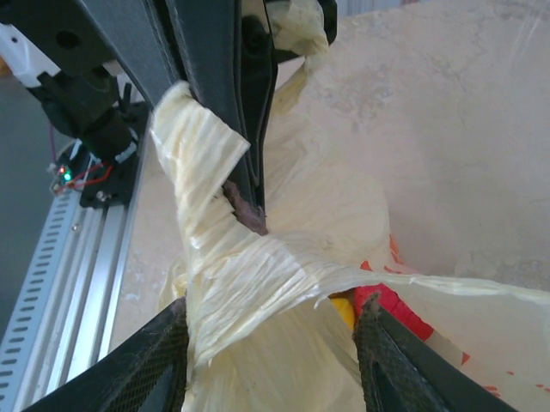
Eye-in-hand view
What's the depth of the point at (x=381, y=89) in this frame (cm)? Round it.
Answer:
The depth is 48 centimetres.
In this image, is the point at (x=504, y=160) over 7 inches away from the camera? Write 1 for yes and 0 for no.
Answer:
1
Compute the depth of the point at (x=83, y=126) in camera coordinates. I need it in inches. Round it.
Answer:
Depth: 16 inches.
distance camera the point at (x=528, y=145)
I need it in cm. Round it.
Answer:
39 centimetres or so.
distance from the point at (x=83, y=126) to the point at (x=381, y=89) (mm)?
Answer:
My estimate is 399 millimetres.
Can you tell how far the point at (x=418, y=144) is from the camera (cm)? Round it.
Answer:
I'd estimate 42 centimetres.
